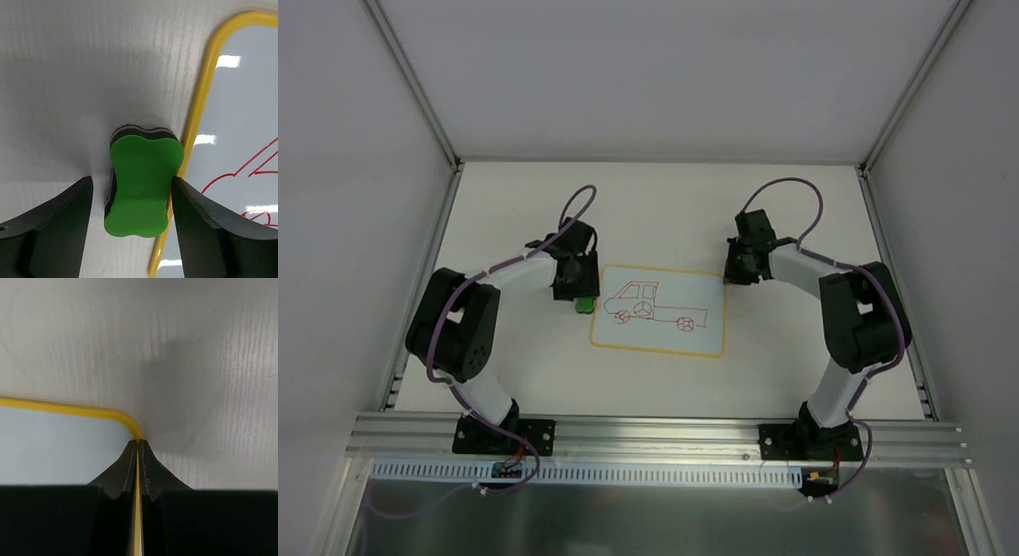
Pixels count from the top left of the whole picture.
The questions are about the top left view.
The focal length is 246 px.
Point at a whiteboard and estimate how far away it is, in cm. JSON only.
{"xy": [270, 93], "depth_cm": 14.5}
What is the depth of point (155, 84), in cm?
14.0
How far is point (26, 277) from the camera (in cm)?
6.4
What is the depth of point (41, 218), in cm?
8.5
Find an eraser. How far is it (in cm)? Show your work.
Location: (142, 188)
Edge pixels: (111, 179), (170, 184)
Apparent size = sqrt((170 - 111)^2 + (184 - 179)^2) = 59 px
Real size ≈ 3.6 cm
Depth = focal length * real size / apparent size = 246 * 3.6 / 59 = 15.0 cm
